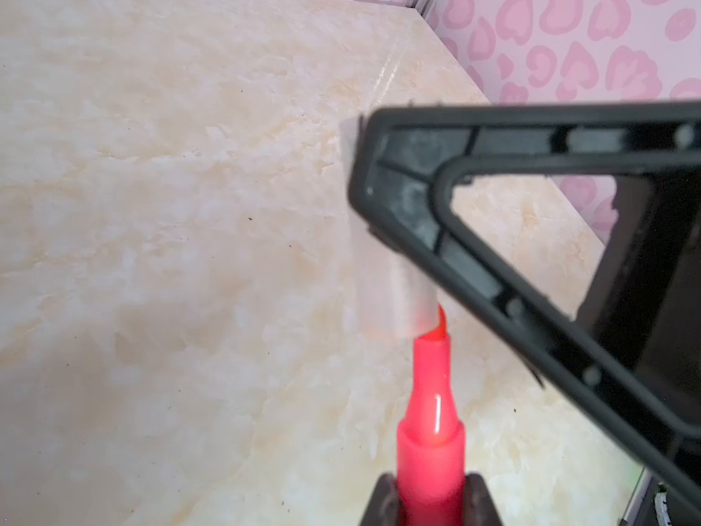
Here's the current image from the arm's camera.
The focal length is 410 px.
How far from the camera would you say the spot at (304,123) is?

462mm

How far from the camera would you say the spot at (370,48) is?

599mm

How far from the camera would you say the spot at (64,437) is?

259mm

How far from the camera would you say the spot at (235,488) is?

269mm

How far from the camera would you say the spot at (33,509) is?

240mm

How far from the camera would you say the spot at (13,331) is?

279mm

